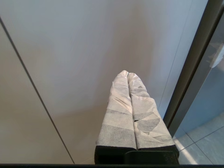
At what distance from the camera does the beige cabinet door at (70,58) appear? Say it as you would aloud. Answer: Thirty-six centimetres
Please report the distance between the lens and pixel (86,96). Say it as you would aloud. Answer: Forty-seven centimetres
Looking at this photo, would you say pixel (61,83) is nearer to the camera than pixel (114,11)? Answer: No
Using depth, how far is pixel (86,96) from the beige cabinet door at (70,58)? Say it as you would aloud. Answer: Fifteen centimetres
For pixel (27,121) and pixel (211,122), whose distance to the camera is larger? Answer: Pixel (211,122)
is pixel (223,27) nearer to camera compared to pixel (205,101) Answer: Yes
